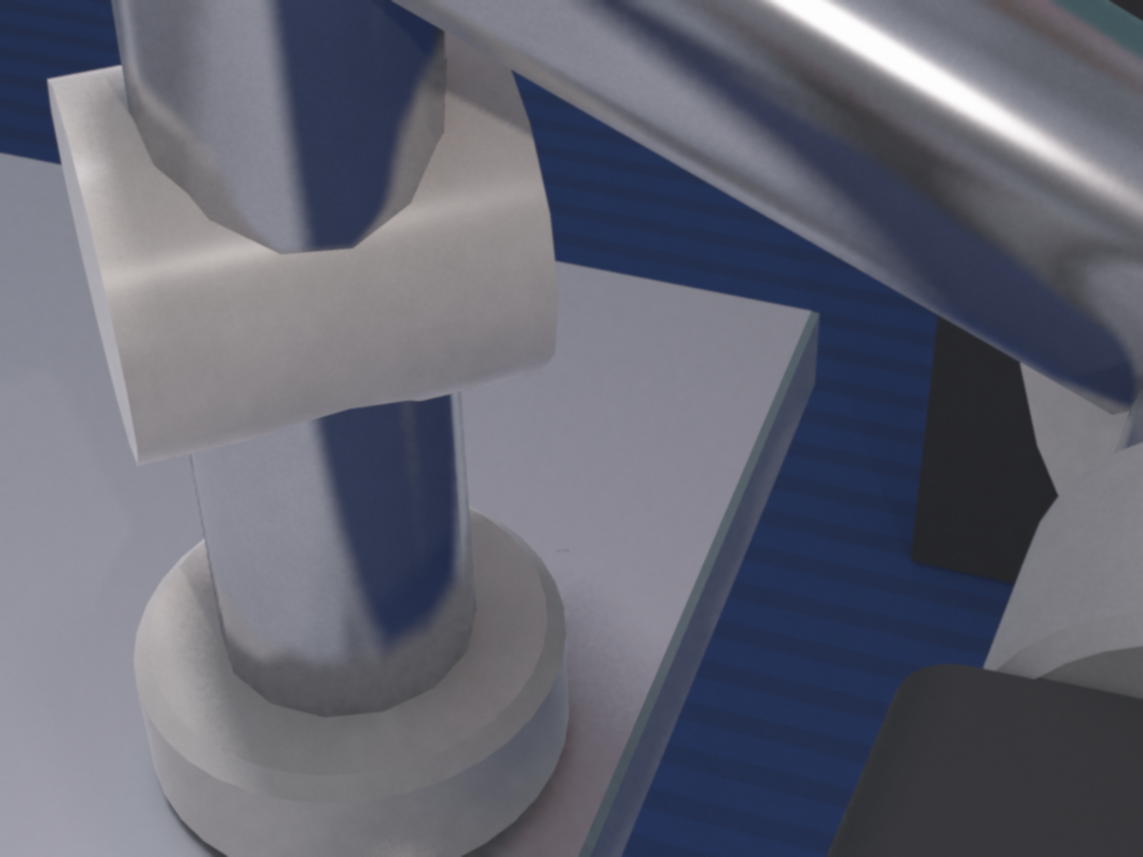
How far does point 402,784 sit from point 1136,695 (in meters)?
0.218

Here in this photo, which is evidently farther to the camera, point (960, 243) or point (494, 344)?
point (494, 344)

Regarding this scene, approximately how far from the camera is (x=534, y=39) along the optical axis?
330 millimetres

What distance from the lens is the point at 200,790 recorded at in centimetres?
47.4

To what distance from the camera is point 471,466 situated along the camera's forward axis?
1.913 ft

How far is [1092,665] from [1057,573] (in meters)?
0.019

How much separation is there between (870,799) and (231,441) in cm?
18.6

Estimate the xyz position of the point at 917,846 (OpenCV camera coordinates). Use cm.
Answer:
(4.0, 4.8, 25.7)

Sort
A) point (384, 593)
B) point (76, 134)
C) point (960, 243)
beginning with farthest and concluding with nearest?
point (384, 593) > point (76, 134) > point (960, 243)

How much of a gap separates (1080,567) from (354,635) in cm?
20.4

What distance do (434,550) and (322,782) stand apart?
5.4cm

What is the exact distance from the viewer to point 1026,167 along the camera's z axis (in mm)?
328

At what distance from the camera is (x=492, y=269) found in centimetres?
39.9

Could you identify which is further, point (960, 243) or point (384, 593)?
point (384, 593)

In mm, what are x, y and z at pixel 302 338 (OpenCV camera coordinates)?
(-47, -16, 393)

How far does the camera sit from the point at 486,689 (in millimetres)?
478

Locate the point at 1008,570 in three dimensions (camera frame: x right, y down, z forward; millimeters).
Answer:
(303, 99, 1548)

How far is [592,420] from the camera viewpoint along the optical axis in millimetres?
596

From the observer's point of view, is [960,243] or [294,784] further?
[294,784]

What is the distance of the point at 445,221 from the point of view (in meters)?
0.393

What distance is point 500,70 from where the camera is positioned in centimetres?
40.1

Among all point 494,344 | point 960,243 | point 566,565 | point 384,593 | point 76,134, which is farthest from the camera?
point 566,565

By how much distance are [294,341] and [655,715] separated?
17.2 centimetres
